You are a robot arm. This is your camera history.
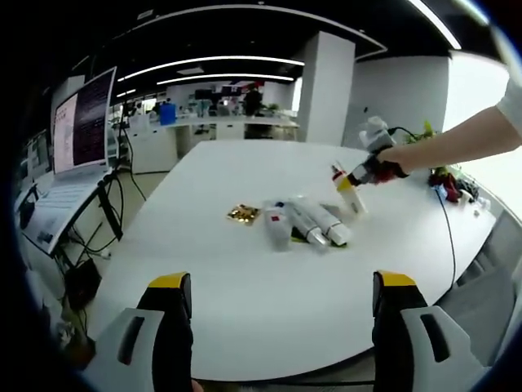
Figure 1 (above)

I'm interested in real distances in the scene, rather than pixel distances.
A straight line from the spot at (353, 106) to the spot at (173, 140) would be 3.4 meters long.
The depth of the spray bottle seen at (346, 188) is 0.4 meters.
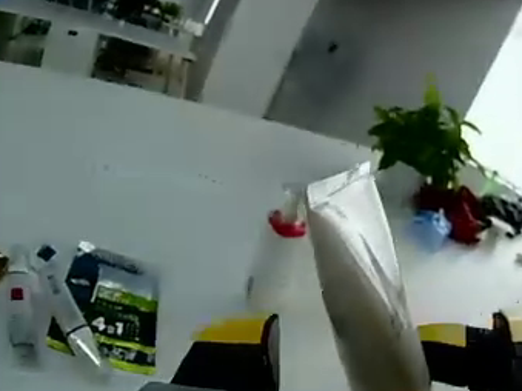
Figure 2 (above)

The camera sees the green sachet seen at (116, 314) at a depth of 0.3 meters.
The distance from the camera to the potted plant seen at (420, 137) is 0.9 meters.
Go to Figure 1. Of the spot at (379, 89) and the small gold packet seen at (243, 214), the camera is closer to the small gold packet seen at (243, 214).
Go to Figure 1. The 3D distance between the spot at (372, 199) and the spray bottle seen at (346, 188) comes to 0.2 meters.
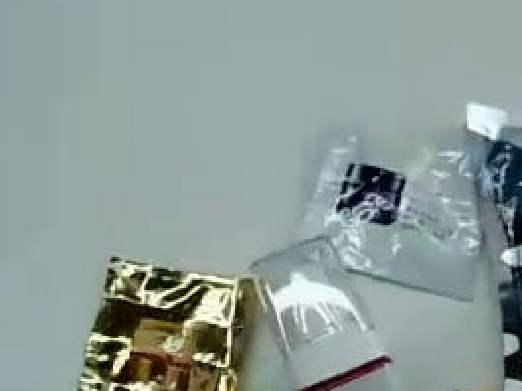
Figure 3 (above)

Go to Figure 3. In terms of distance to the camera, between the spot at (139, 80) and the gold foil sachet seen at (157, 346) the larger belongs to the spot at (139, 80).
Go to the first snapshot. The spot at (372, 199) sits 0.5 meters from the camera.
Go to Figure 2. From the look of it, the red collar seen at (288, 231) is 0.3 meters from the camera.
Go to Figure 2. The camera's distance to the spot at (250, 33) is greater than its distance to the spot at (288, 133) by 1.3 meters.
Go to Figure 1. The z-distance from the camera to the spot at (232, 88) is 4.0 meters.
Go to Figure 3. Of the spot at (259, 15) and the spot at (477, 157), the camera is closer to the spot at (477, 157).
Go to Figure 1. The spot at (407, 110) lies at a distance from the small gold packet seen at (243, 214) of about 2.8 meters.
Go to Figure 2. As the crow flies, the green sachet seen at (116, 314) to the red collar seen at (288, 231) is 0.2 meters.
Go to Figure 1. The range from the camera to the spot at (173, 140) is 2.2 meters.
